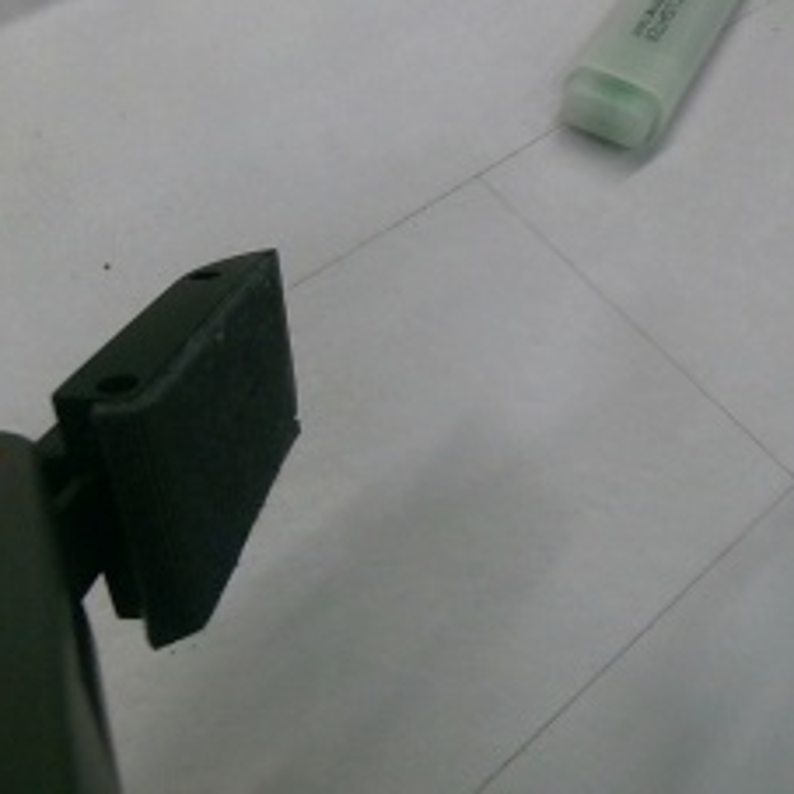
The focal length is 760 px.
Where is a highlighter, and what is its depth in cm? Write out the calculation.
Pixel: (662, 43)
Edges: (614, 8), (706, 65)
Apparent span = √((706 − 614)² + (65 − 8)²) = 108 px
True span ≈ 2.6 cm
Distance = focal length × true span ÷ apparent span = 760 × 2.6 ÷ 108 = 18.3 cm
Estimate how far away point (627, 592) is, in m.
0.129
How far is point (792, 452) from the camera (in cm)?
14.2
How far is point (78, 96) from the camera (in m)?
0.175
